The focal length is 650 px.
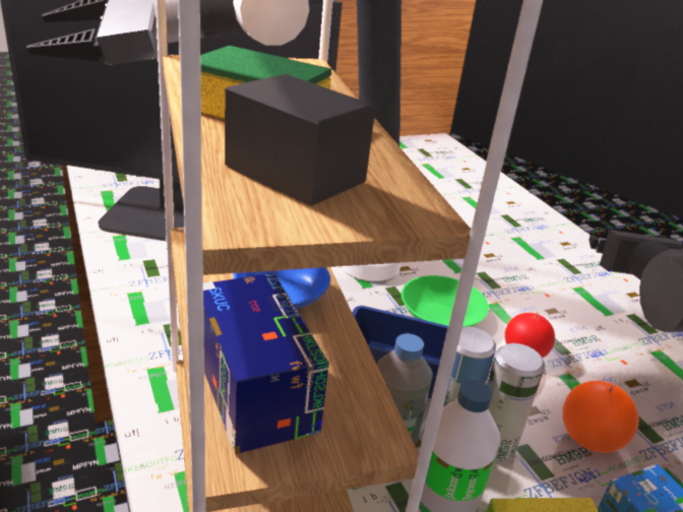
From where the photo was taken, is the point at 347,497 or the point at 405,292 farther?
the point at 405,292

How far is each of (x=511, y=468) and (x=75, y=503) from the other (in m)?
1.15

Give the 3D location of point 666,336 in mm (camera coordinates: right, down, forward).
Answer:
(495, 123, 993)

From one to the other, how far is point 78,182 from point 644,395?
3.368ft

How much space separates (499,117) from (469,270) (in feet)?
0.30

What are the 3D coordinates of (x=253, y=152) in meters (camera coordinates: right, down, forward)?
(-0.053, -0.063, 0.396)

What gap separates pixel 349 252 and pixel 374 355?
0.48 meters

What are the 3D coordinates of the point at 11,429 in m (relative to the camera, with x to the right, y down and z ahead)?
(-0.837, 0.440, 1.658)

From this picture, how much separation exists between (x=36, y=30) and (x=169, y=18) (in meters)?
0.44

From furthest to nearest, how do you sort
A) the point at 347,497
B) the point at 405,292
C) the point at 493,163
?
the point at 405,292, the point at 347,497, the point at 493,163

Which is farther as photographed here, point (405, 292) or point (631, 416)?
point (405, 292)

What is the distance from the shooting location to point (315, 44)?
3.175 ft

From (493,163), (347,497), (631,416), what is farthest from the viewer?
(631,416)

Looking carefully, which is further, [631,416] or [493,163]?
[631,416]

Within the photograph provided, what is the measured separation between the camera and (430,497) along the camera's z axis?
2.102ft

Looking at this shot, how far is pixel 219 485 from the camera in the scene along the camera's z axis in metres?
0.44

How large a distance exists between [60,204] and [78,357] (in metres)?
0.99

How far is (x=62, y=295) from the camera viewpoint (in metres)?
2.15

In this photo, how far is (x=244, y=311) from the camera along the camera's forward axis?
1.601ft

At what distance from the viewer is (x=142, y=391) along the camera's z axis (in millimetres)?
786

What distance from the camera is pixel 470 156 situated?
1548mm

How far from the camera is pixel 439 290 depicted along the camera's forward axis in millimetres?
1013

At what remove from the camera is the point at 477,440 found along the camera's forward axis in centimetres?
59.7
